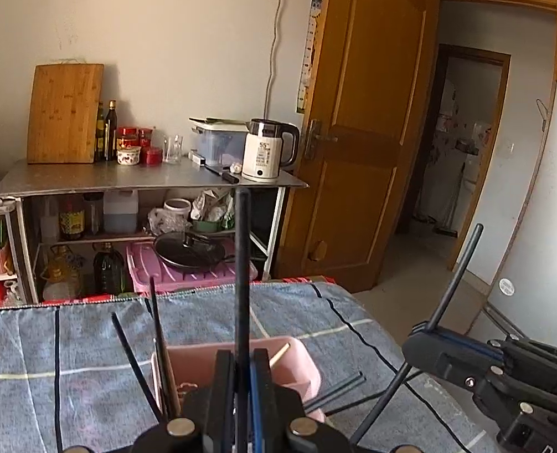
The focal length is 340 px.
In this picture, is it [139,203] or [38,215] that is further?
[139,203]

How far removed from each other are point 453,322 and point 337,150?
1.415 metres

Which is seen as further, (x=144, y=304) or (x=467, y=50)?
(x=467, y=50)

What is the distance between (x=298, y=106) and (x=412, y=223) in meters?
2.177

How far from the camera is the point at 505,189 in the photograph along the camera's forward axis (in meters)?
2.335

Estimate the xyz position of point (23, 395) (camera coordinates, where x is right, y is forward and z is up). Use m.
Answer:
(-0.319, 0.300, -0.204)

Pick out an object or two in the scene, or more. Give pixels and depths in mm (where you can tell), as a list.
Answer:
- pink utensil basket (302, 370): 312 mm
- wooden door (361, 128): 1573 mm
- cutting board (65, 111): 1157 mm
- kettle (269, 149): 1273 mm
- metal shelf (145, 179): 1150 mm
- black chopstick (241, 278)

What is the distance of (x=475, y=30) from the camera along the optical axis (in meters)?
2.292

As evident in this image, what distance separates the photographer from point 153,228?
1.449 meters

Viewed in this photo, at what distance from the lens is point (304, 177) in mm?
1528

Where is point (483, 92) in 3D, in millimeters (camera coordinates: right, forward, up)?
(2038, 2749, 1371)

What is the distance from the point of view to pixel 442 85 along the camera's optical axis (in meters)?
2.885

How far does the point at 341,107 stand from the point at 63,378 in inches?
57.42

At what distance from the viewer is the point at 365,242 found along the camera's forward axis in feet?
6.362

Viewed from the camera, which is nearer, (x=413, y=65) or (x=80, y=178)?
(x=80, y=178)

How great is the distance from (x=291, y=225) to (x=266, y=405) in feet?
4.997

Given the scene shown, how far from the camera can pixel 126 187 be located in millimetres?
1054

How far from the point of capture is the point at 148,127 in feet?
4.666
